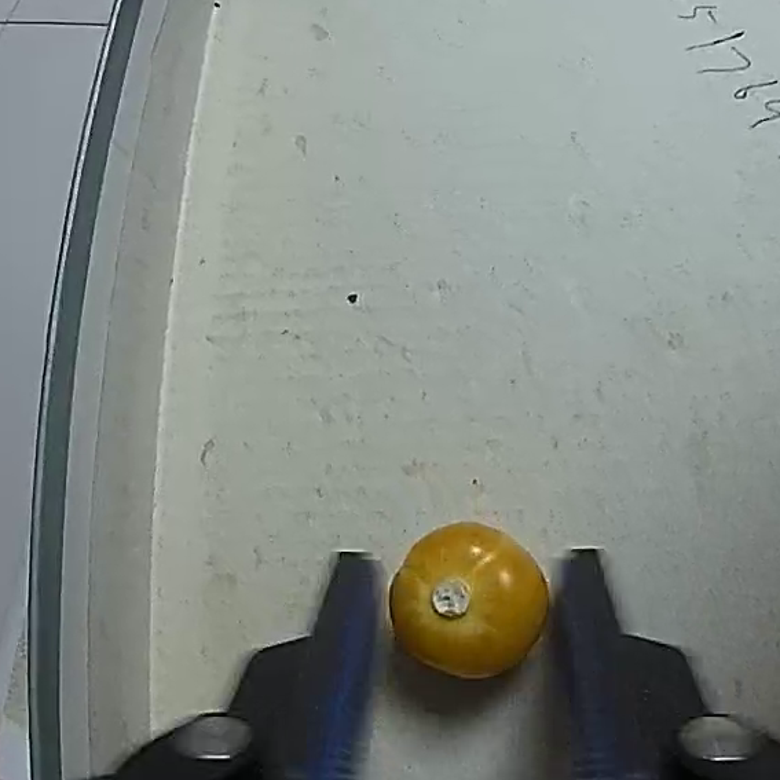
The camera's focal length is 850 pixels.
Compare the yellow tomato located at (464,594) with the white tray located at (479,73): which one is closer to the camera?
The yellow tomato
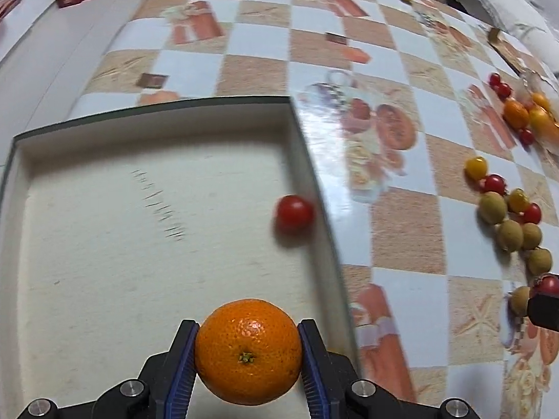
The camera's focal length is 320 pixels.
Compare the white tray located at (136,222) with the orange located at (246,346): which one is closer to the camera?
The orange
